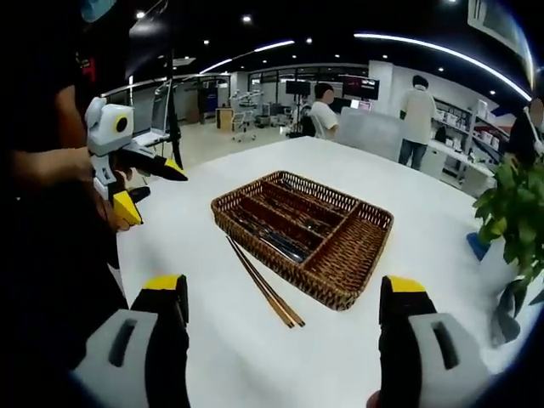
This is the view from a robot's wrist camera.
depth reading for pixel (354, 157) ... 33.7 inches
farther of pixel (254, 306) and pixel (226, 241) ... pixel (226, 241)
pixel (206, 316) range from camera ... 8.5 inches
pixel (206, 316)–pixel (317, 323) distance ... 6.7 inches
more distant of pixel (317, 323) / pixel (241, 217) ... pixel (241, 217)
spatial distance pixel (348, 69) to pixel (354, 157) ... 178.1 inches
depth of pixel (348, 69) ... 143.2 inches
